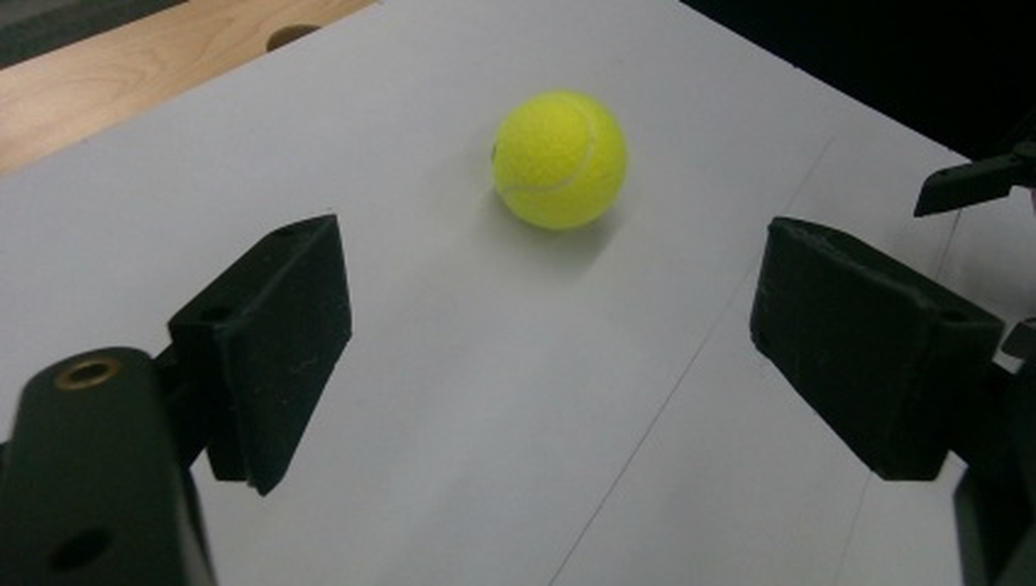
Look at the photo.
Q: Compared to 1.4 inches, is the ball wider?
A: Yes.
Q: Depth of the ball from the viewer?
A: The ball sits about 9.2 inches away.
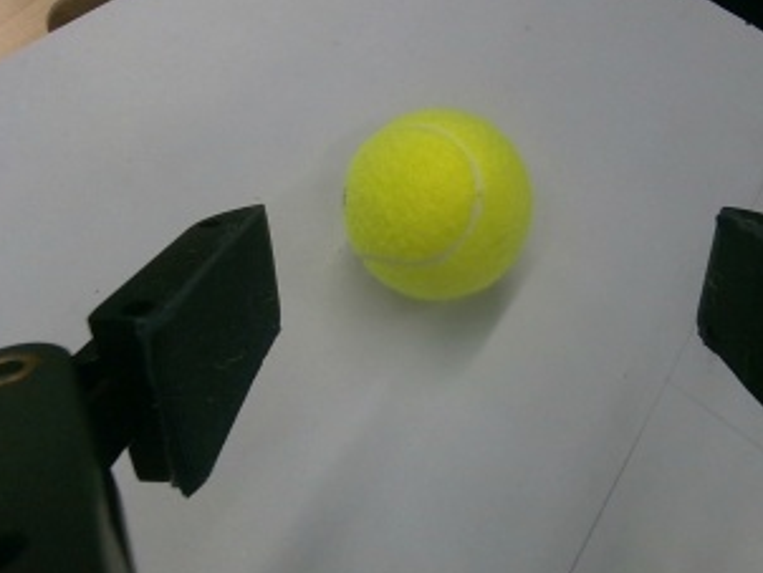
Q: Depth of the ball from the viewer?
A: The ball sits about 6.5 inches away.
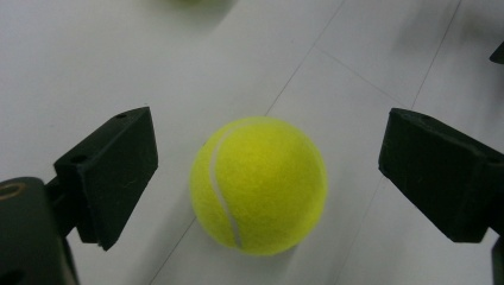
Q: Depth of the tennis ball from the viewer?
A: The tennis ball sits about 3.9 inches away.
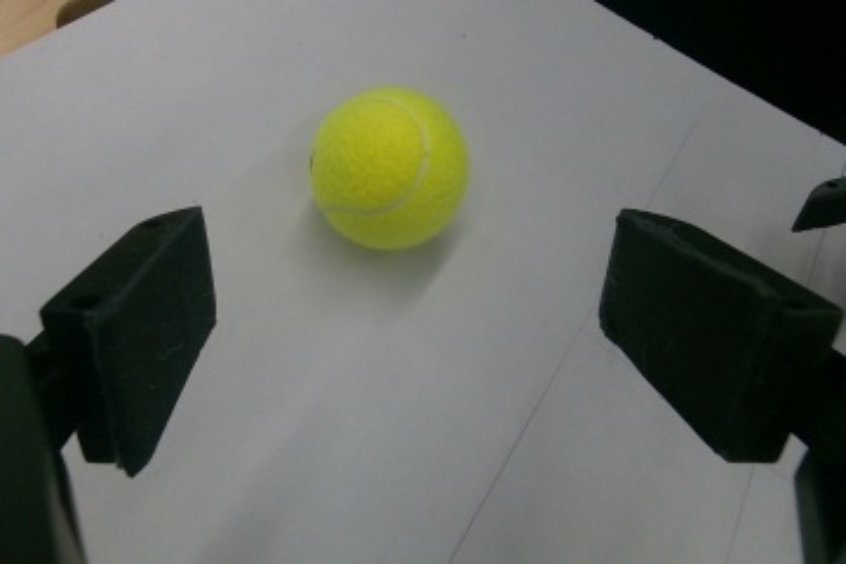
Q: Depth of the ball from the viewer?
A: The ball sits about 7.3 inches away.
